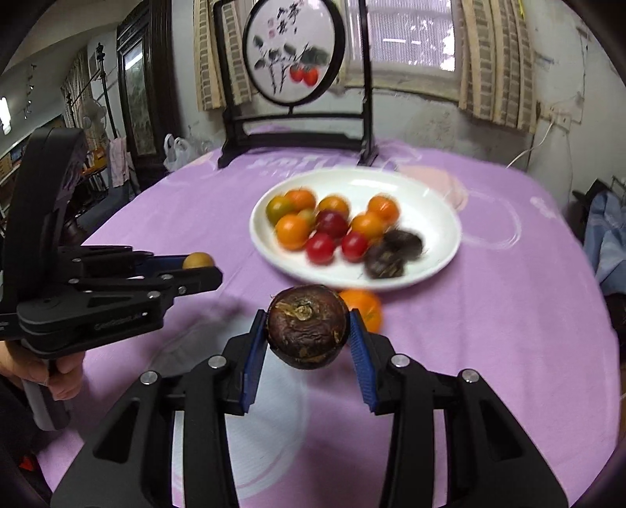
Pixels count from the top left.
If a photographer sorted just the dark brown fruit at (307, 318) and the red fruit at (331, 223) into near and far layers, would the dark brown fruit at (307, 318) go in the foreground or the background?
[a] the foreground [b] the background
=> a
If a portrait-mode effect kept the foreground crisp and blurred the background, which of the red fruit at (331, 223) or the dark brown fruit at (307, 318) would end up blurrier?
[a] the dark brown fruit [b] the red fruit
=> b
